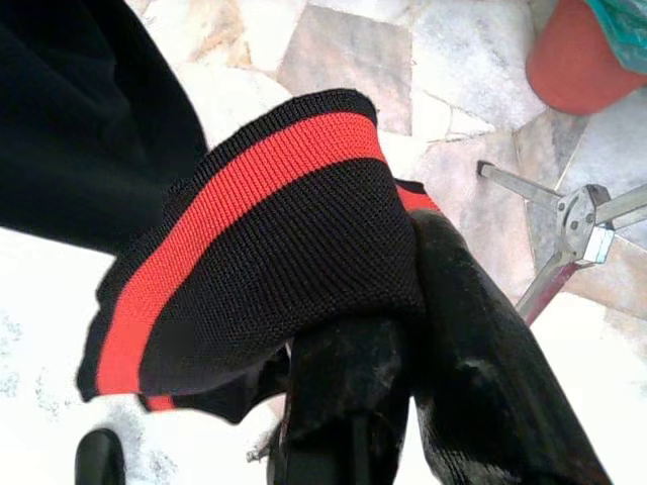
Estimate depth: the point at x=72, y=405. Answer in a sentence.
The camera is 671 mm from the point at x=72, y=405.
Report the point-to-point distance between the point at x=72, y=405 and the point at x=284, y=329. Tell me briefly.
About 779 mm, straight-line.
Report the depth value at the point at x=629, y=65. Answer in a sentence.
That's 631 mm.
With the point at x=42, y=433 as zero, what's the depth of the point at x=546, y=169? Tell me briefly.
Looks like 146 mm.
Which object, the point at x=519, y=140 or the point at x=284, y=329, has more distance to the camera? Tell me briefly.
Looks like the point at x=519, y=140.
what's the real distance the point at x=365, y=149 to the point at x=629, y=65
Answer in a sentence.
It comes to 767 mm.
If I'm looking through this camera, how far away is the point at x=365, y=149? Tell me briefly.
Around 70 mm.
